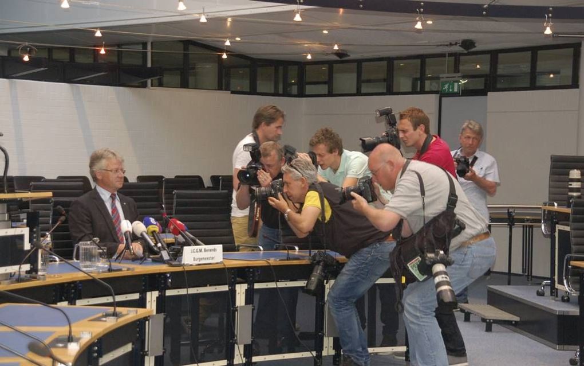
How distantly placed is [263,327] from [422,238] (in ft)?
5.22

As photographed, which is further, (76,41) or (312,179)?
(76,41)

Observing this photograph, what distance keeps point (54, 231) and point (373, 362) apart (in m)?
2.47

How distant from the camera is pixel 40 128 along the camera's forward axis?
1061 centimetres

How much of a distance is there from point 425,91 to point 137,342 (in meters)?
8.37

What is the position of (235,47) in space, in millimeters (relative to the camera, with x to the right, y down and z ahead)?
(-845, -1999, 12102)

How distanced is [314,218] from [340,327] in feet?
2.64

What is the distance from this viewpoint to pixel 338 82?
42.8 feet

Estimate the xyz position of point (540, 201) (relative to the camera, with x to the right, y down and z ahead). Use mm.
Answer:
(3257, 237, 10711)

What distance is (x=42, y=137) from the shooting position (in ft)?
34.9

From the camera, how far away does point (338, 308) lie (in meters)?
5.23

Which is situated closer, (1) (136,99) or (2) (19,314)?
(2) (19,314)

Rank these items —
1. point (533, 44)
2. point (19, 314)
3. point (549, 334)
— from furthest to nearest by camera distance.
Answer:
point (533, 44) → point (549, 334) → point (19, 314)

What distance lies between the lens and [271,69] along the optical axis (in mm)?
13250

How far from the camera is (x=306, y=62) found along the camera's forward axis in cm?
1332

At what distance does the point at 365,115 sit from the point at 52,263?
830 cm

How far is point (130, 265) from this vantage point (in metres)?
4.85

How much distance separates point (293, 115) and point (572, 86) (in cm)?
451

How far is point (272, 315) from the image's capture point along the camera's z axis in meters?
5.37

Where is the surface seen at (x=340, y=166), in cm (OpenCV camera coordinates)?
(35, -12, 586)

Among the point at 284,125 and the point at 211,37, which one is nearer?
the point at 211,37

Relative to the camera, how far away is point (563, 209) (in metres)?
7.17

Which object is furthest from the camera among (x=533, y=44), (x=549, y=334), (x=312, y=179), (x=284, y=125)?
(x=284, y=125)
